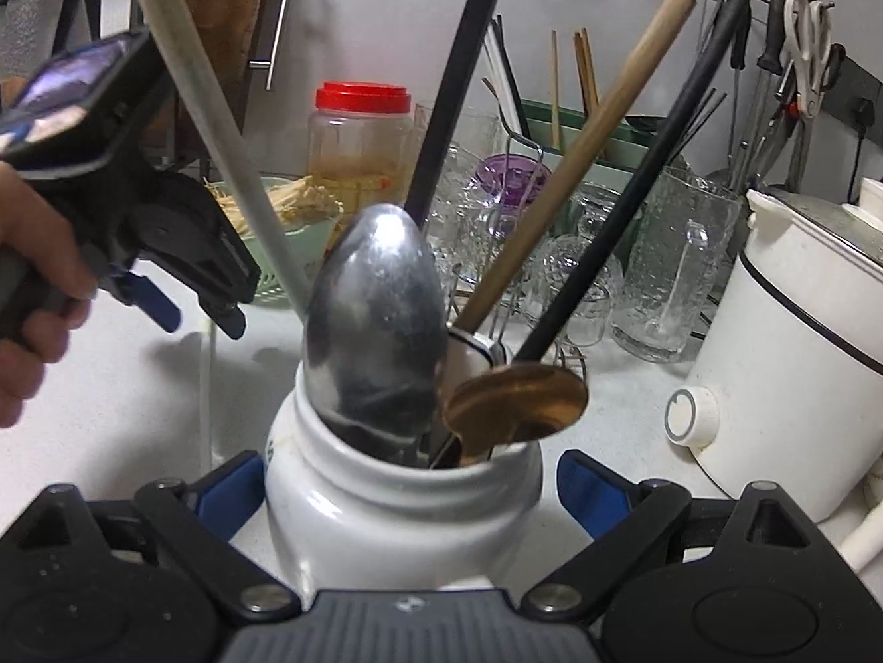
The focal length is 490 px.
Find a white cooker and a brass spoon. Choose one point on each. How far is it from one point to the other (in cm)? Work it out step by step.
White cooker: pixel (822, 351), depth ≈ 19.2 cm
Brass spoon: pixel (514, 404), depth ≈ 8.8 cm
Gap in the image plane ≈ 19.9 cm
Depth gap = 19.2 - 8.8 = 10.4 cm
Straight-line distance = √(gap in the image plane² + depth gap²) = √(19.9² + 10.4²) = 22.5 cm
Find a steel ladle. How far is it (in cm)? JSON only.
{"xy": [374, 319], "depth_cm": 8.8}
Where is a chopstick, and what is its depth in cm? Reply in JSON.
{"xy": [204, 392], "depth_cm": 28.8}
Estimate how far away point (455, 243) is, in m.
0.343
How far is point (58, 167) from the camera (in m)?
0.133
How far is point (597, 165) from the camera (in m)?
0.386
